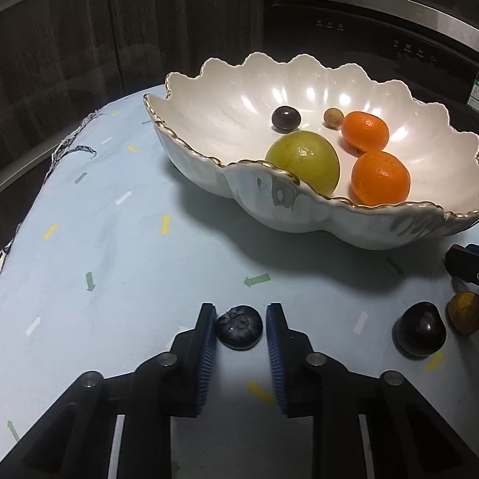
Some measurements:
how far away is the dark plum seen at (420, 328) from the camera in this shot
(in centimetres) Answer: Around 9.9 centimetres.
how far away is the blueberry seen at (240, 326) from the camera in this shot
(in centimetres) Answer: Around 11.4 centimetres.
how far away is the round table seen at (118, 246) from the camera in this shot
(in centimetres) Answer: Around 15.5 centimetres.
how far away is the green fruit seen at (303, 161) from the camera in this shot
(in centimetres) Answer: Around 13.5 centimetres.
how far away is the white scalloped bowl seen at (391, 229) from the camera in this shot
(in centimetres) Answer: Around 9.3 centimetres.
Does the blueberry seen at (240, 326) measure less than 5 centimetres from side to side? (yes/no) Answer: yes
